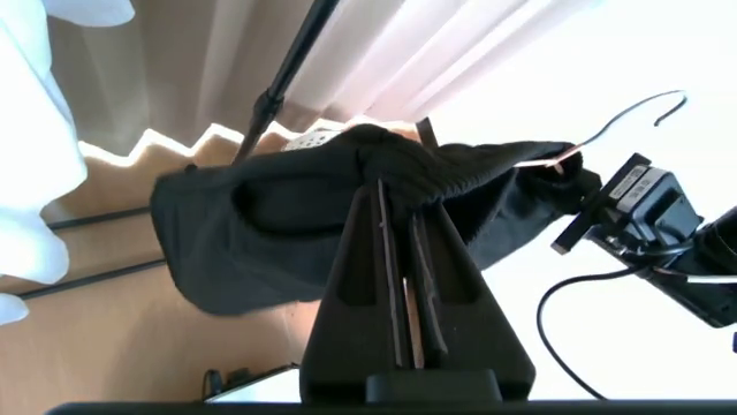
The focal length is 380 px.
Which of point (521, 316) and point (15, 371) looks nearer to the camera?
point (15, 371)

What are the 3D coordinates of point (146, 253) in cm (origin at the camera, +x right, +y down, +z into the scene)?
(-64.4, 14.3, 108.2)

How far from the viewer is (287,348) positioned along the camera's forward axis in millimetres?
1166

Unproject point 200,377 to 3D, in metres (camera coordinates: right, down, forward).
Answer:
(-0.467, 0.490, 1.038)

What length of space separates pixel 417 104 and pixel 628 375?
1.181 meters

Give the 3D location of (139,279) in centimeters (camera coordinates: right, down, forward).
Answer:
(-64.6, 21.5, 104.9)

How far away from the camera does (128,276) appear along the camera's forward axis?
1.040 meters

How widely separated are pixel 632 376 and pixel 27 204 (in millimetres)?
1585

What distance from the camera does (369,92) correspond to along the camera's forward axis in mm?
1292

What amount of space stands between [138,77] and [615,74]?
3.902 ft

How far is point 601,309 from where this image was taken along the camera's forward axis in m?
1.192

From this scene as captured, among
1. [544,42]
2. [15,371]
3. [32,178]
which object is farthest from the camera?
[544,42]

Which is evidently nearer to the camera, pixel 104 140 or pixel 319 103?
pixel 104 140

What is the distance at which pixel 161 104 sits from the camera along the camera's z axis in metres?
0.965

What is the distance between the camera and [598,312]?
1199mm

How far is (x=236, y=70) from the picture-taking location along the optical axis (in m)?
0.956

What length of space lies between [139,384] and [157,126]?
0.724 m

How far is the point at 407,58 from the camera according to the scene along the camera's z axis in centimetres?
111.1

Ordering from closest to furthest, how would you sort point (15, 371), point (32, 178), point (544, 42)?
point (32, 178), point (15, 371), point (544, 42)

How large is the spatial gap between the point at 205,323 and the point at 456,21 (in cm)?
109.9

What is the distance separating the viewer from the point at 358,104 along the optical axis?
54.13 inches

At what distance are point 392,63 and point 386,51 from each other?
0.297ft

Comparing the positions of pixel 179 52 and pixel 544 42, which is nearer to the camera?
pixel 179 52
